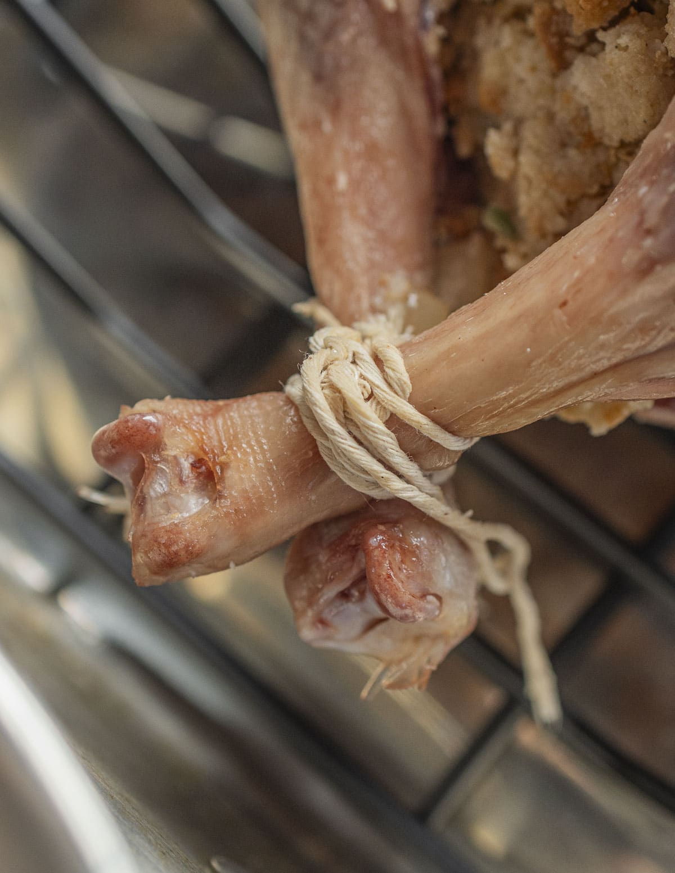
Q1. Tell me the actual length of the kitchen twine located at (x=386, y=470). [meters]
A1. 0.07 meters

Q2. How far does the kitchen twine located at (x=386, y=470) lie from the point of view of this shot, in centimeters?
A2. 15 centimeters

